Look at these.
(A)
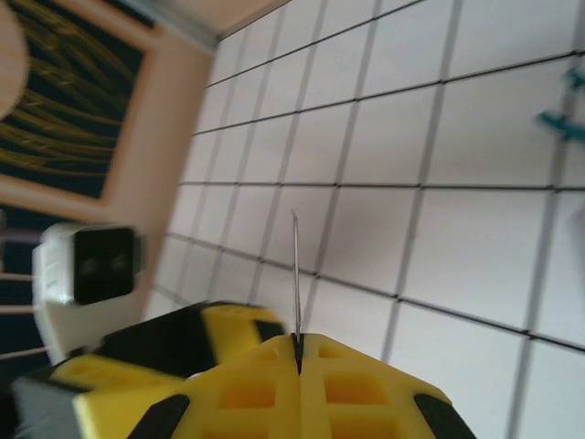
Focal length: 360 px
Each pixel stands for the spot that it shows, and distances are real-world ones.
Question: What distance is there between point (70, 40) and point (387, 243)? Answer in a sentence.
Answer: It's about 65.7 cm.

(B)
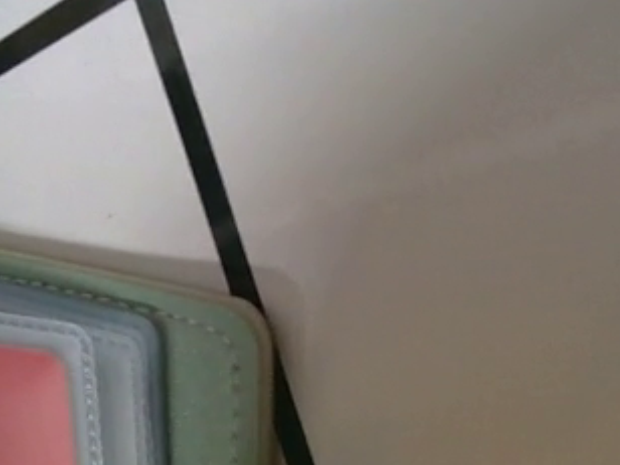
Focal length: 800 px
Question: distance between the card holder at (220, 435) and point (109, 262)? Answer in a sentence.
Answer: My estimate is 2.7 cm.

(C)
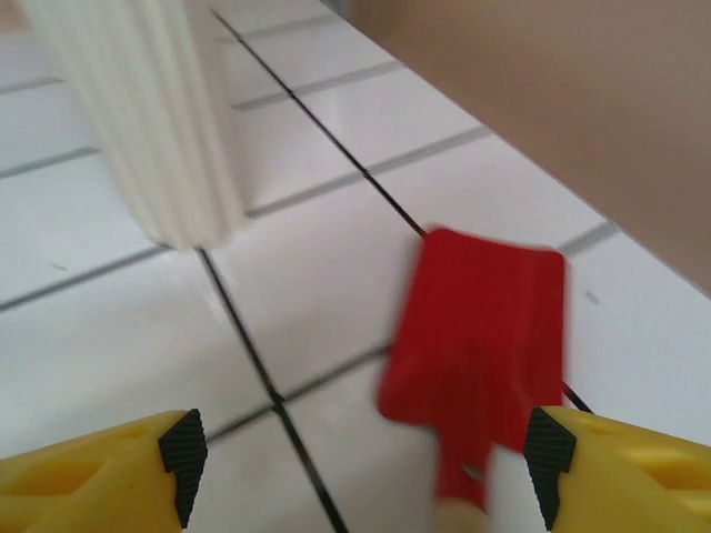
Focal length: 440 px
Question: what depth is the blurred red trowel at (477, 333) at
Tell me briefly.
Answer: Looks like 17.4 cm.

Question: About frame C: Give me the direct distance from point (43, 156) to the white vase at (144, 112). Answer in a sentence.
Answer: The distance is about 15.1 cm.

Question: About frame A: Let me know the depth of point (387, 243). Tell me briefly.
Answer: About 33.1 cm.

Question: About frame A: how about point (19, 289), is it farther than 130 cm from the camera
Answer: nope

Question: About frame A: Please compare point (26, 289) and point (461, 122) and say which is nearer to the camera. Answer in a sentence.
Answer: Point (461, 122) is the nearer one.

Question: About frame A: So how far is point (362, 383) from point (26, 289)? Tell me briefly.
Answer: approx 72.3 cm

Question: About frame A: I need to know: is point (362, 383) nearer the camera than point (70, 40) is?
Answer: yep

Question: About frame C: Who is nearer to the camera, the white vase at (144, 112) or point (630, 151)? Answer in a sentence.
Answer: Pretty sure it's the white vase at (144, 112).

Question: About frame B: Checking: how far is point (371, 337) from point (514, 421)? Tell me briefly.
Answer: Roughly 1.7 cm.

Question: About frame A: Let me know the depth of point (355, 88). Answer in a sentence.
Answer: It's roughly 41.0 cm from the lens.

